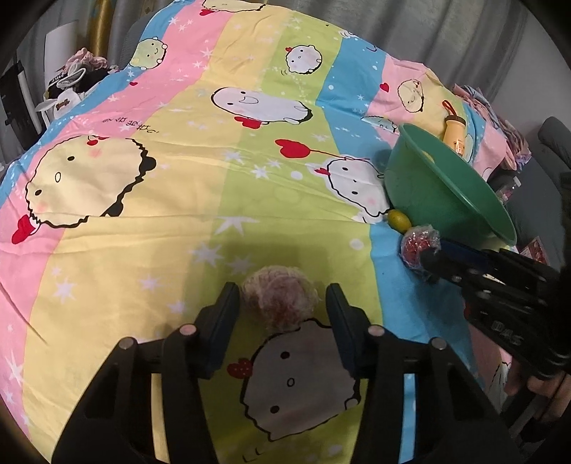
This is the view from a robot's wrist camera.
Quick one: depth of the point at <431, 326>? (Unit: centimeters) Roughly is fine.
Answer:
14
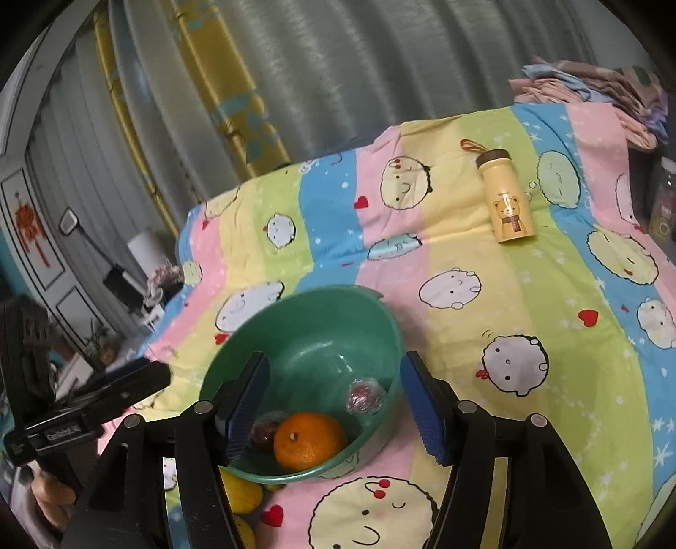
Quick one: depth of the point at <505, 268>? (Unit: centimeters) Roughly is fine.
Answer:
30
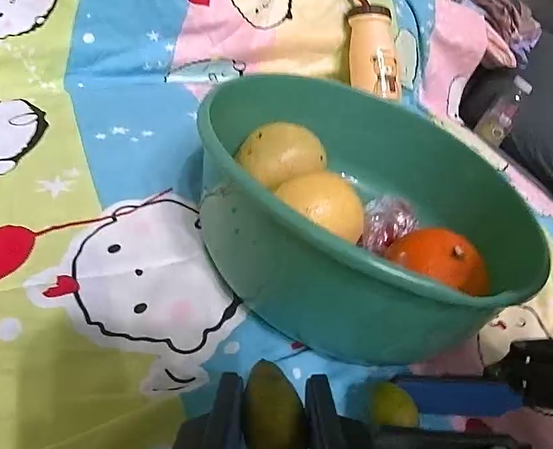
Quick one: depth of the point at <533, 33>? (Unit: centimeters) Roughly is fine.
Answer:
71
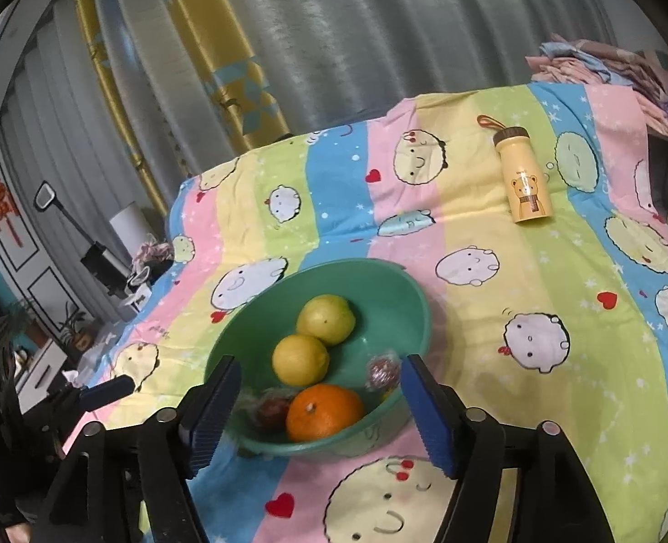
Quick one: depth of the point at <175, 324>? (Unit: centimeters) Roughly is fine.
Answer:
47
